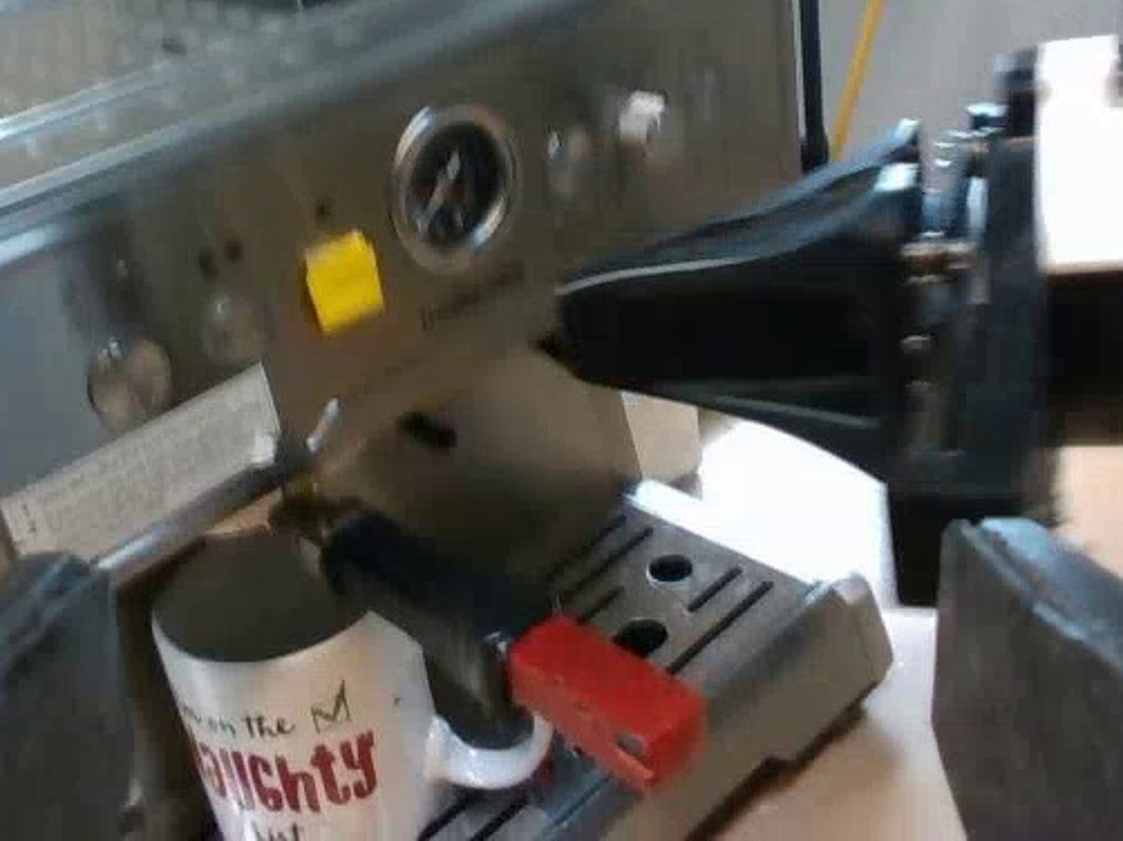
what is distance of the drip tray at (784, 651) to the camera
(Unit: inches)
20.1 in
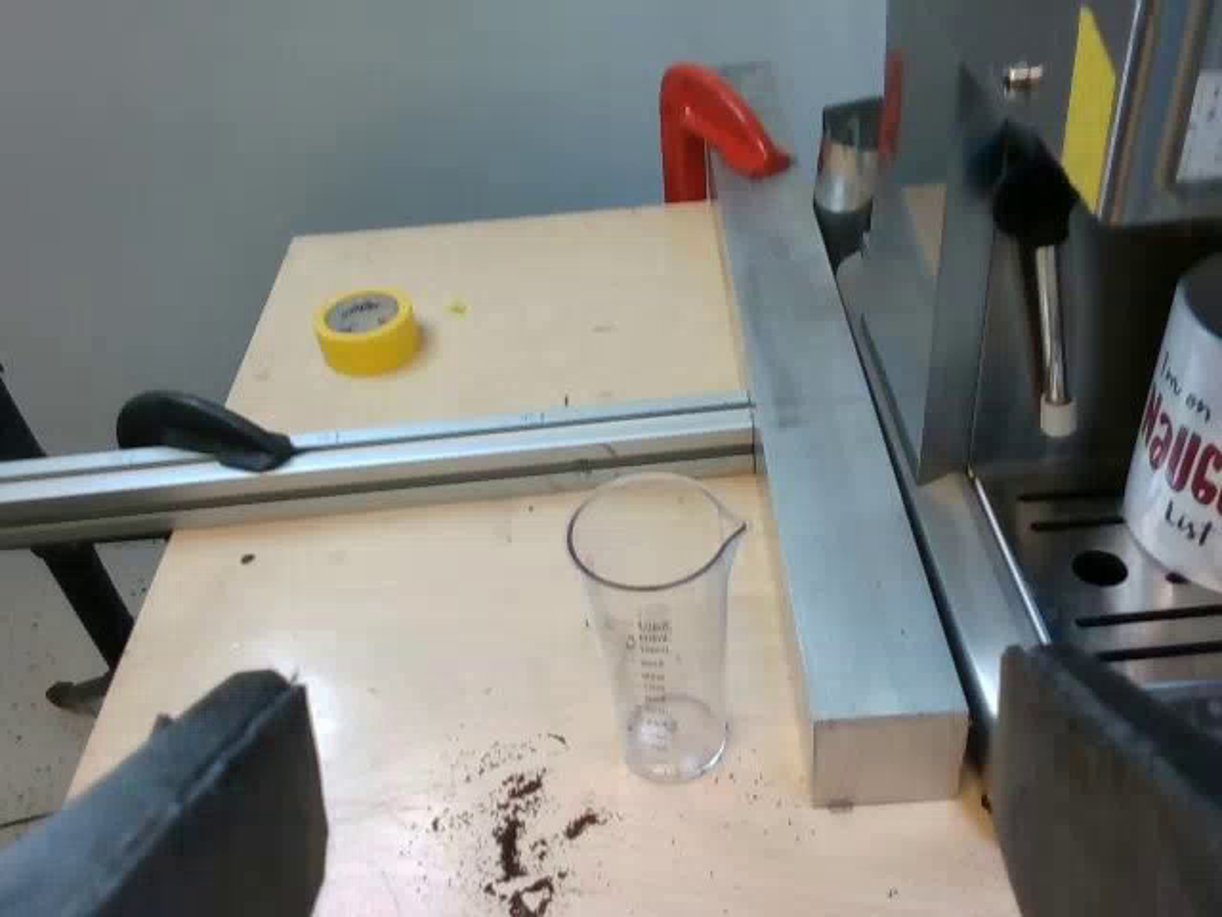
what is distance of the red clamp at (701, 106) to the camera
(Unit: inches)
27.3 in
